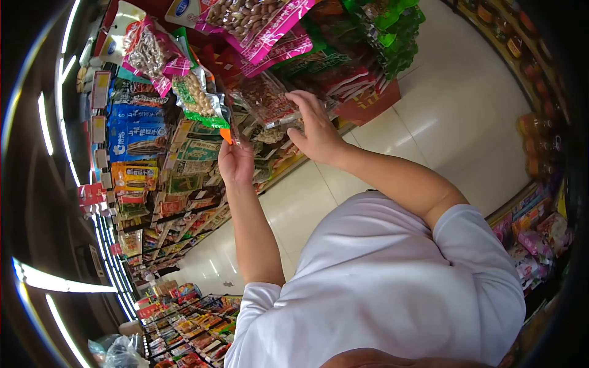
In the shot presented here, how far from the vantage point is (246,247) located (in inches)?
15.14

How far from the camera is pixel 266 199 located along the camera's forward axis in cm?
205.4

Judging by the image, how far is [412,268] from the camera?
0.609 feet

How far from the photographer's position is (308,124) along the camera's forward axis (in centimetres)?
33.4

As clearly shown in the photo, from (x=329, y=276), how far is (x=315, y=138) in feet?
0.77

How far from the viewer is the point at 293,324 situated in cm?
19.7

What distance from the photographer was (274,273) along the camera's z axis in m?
0.39

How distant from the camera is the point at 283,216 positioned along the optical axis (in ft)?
6.57

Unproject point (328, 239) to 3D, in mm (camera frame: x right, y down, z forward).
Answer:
(66, 101, 337)

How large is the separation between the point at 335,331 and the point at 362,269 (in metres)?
0.10

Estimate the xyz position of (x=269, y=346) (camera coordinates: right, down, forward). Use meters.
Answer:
(-0.032, 0.213, 0.179)

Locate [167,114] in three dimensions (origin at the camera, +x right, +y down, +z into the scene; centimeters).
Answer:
(-40.5, -22.9, 47.6)

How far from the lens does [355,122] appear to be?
1.27 meters

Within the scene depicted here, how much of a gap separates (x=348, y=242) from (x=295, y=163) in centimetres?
139.2

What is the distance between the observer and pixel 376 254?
0.25m

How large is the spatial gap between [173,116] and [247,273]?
1.644ft

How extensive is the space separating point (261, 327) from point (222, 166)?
32.6 centimetres

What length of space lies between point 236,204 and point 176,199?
80.6 cm
